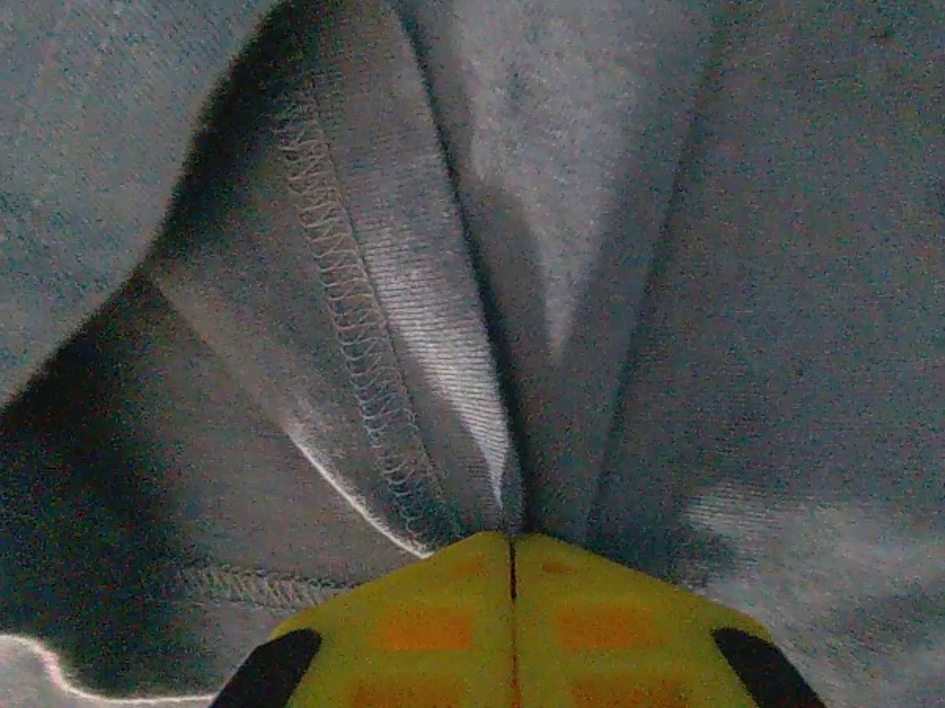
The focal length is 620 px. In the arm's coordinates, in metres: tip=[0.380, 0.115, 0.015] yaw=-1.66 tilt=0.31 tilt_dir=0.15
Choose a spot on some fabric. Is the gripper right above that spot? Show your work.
Fabric: at (785, 237)
Going straight down, the gripper lands at: (514, 561)
Gap right in the picture ≈ 0.038 m
Gap up in the picture ≈ 0.049 m
Picture right, in the arm's axes = (cos(yaw), sin(yaw)) = (cos(-1.66), sin(-1.66)) = (-0.089, -0.996)
Picture up, in the arm's axes = (-sin(yaw), cos(yaw)) = (0.996, -0.089)
Move = gap right * picture right + gap up * picture up = 0.038 * (-0.089, -0.996) + 0.049 * (0.996, -0.089) = (0.045, -0.042) m
Goal = tip + move = (0.380, 0.115) + (0.045, -0.042) = (0.425, 0.073) m
Length of the move = sqrt(0.045^2 + (-0.042)^2) = 0.062 m
Lined up (within 0.02 m)? 0.062 >= 0.02, so no
